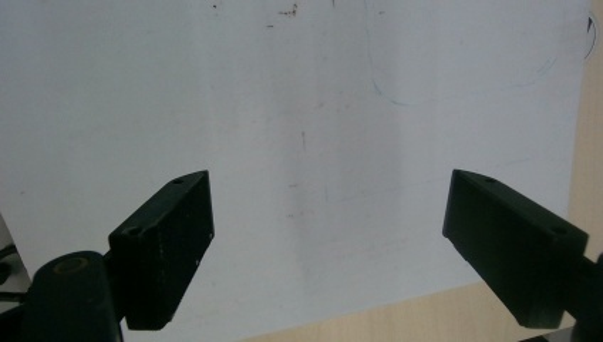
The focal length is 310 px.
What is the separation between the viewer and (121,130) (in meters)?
0.230

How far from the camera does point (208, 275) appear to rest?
271mm

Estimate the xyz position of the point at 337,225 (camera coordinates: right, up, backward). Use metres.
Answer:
(0.033, -0.050, -0.279)

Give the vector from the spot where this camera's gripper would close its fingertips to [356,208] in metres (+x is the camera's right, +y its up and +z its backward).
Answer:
(0.041, -0.028, -0.166)

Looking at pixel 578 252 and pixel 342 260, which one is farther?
pixel 342 260

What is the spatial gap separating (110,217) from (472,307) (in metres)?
0.374

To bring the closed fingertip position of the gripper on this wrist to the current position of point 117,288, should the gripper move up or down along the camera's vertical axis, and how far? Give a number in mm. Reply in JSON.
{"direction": "down", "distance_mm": 19}

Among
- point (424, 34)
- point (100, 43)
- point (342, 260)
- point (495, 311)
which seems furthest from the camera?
point (495, 311)

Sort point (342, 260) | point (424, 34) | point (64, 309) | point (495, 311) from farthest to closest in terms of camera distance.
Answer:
1. point (495, 311)
2. point (342, 260)
3. point (424, 34)
4. point (64, 309)

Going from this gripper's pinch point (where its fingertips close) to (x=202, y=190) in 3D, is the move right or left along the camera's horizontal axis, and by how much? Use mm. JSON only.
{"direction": "left", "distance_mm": 38}

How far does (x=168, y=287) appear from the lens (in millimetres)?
71

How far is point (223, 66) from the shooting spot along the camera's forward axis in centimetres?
23.1

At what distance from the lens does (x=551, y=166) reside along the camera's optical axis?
303 mm

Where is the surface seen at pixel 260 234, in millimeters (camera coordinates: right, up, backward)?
(-35, -55, -269)

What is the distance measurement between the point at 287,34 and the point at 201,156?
11.4 centimetres

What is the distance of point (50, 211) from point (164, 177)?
0.089 metres

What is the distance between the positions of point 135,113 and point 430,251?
28.8 centimetres

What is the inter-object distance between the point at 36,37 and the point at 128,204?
0.423 ft

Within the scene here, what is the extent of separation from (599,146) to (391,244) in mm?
235

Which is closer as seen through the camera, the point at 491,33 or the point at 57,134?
the point at 57,134

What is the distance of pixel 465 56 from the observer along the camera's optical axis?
0.260 m

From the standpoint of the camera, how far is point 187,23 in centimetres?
21.9

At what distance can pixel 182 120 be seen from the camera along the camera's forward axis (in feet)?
0.772

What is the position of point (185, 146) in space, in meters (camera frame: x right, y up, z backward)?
(-0.090, 0.019, -0.240)

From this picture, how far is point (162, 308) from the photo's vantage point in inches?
2.74

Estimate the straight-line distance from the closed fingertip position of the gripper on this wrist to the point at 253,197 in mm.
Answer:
156
